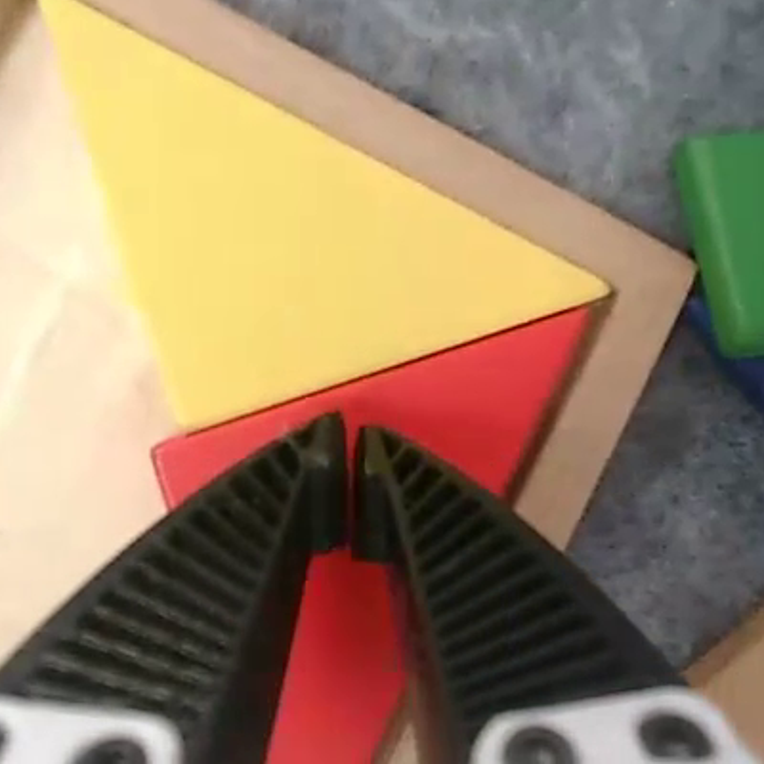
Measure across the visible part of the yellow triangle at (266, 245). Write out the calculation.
Actual size ≈ 4.7 cm
Edge pixels: (178, 413), (326, 134)
Size in pixels = √((326 − 178)² + (413 − 134)²) = 316 px
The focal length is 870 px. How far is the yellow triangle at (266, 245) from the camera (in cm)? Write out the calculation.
Depth = focal length × actual size ÷ size in pixels = 870 × 4.7 ÷ 316 = 12.9 cm
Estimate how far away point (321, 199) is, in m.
0.131
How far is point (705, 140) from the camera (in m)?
0.137
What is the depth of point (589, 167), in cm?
14.4
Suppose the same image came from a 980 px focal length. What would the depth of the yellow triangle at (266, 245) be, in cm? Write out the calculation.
Depth = focal length × actual size ÷ size in pixels = 980 × 4.7 ÷ 316 = 14.6 cm
